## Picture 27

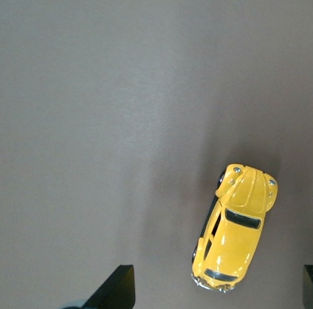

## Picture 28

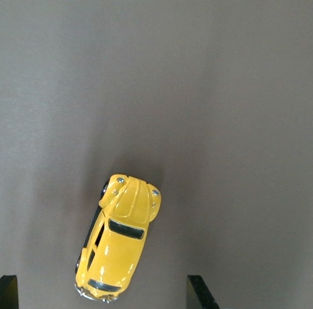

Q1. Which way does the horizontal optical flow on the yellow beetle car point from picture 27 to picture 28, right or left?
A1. left

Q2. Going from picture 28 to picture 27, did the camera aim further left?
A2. yes

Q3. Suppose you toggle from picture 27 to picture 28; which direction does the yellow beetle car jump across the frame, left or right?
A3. left

